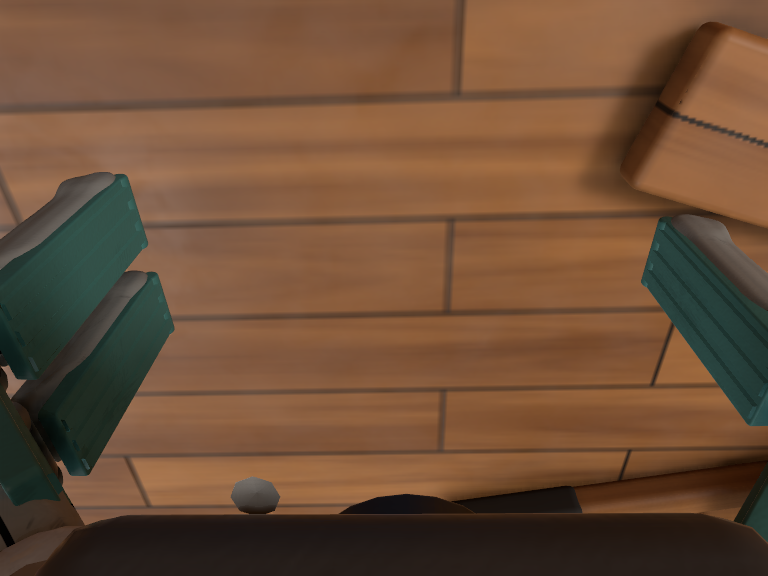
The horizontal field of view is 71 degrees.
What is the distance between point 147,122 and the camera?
248 mm

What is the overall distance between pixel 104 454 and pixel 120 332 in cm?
31.4

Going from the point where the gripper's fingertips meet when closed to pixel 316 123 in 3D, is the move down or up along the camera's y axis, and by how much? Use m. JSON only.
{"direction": "up", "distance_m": 0.067}

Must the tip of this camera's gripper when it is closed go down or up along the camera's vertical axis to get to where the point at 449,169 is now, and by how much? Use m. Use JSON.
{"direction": "up", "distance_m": 0.048}

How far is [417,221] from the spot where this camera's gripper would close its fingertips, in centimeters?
14.5

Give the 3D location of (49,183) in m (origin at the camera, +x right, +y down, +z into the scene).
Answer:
(-0.164, -0.051, 0.265)

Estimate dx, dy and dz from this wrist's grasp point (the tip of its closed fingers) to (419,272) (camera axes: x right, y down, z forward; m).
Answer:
(0.016, 0.000, 0.160)

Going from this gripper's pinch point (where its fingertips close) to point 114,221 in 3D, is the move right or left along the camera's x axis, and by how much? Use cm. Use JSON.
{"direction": "left", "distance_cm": 6.1}

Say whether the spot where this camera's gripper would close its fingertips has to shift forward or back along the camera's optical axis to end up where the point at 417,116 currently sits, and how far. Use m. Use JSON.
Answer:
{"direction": "forward", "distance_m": 0.113}

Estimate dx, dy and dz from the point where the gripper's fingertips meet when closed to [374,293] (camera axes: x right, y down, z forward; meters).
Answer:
(-0.009, 0.012, 0.168)

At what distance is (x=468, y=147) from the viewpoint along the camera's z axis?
0.830 ft

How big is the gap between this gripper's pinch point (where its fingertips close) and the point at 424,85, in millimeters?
133

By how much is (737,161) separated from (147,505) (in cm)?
43.7

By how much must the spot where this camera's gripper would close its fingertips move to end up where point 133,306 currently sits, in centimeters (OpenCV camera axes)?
(-6.1, 1.3, -0.8)

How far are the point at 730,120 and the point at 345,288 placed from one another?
19.3cm

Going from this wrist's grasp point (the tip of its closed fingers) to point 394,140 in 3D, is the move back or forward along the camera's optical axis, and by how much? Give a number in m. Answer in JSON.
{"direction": "forward", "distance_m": 0.119}

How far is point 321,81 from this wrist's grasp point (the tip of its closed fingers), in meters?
0.136

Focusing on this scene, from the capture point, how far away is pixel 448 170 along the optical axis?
259mm

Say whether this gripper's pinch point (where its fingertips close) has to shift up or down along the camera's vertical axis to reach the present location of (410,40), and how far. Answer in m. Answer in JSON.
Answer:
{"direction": "up", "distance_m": 0.095}

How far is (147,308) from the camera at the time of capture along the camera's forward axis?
12.9cm
